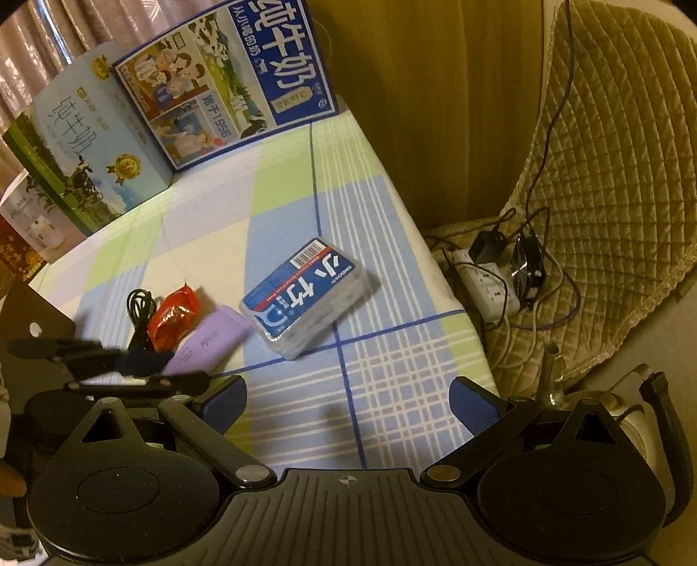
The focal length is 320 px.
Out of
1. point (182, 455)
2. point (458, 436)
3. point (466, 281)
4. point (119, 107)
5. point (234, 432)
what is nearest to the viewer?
point (182, 455)

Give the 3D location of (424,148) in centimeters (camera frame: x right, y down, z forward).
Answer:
(15.9, -32.1, 62.4)

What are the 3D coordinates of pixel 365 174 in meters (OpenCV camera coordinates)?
(0.018, -0.134, 0.332)

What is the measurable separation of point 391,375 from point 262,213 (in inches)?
8.91

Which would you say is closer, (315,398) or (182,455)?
(182,455)

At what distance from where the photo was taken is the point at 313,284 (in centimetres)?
22.9

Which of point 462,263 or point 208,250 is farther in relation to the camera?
point 462,263

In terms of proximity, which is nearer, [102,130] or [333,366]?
[333,366]

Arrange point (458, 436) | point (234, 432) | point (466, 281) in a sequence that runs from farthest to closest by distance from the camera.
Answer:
point (466, 281) → point (234, 432) → point (458, 436)

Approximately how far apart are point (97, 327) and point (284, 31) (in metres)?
0.44

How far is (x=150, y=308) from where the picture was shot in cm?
28.4

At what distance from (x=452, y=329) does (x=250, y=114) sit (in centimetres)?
40.6

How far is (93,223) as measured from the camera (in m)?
0.43

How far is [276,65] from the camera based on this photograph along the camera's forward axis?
348 mm

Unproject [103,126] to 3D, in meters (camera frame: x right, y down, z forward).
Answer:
(-0.348, -0.244, 0.312)

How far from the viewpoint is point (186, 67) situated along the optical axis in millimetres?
318

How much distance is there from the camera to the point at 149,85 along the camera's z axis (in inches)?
12.64

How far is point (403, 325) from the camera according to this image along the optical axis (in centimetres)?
23.2

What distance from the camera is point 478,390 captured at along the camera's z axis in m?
0.11

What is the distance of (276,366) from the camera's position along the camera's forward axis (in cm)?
23.6

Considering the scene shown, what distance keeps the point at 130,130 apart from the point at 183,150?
0.10 m

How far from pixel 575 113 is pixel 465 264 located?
1.209 ft

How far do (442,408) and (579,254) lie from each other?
0.55 meters
